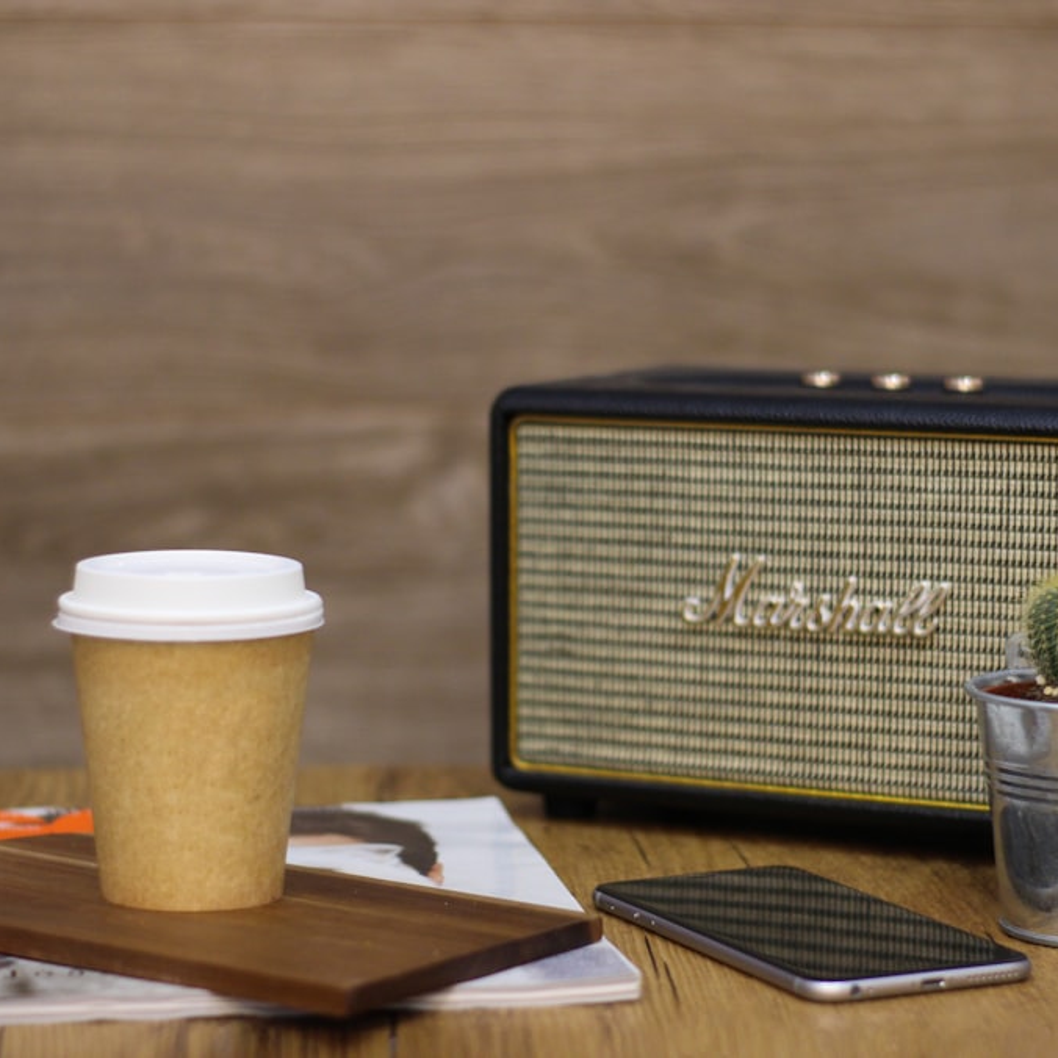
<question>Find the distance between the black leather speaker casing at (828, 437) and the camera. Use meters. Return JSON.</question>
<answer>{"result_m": 1.062}</answer>
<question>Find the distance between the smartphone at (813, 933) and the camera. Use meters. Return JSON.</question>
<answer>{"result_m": 0.923}</answer>
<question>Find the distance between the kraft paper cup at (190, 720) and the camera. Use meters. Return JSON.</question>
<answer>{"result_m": 0.898}</answer>
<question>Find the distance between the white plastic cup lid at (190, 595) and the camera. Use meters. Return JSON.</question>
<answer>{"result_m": 0.893}</answer>
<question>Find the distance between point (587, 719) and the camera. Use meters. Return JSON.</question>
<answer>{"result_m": 1.117}</answer>
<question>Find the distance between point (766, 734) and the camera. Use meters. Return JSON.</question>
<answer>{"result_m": 1.081}</answer>
